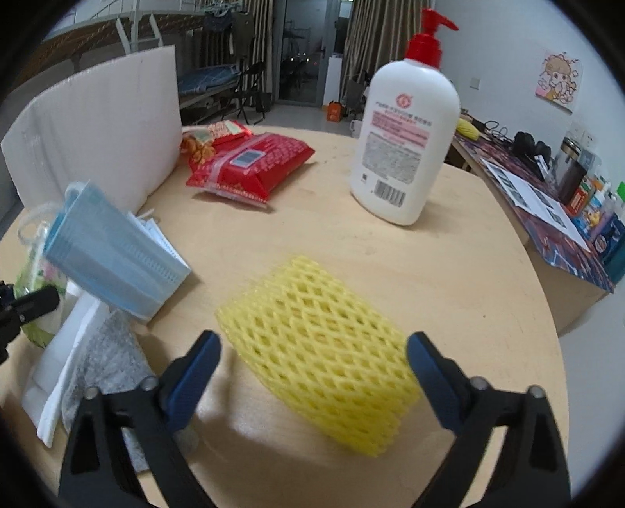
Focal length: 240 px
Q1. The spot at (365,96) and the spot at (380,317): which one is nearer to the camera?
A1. the spot at (380,317)

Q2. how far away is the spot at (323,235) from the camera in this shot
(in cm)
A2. 19.6 centimeters

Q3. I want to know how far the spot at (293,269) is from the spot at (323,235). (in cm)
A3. 6.7 centimeters

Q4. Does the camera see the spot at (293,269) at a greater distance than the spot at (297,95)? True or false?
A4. false

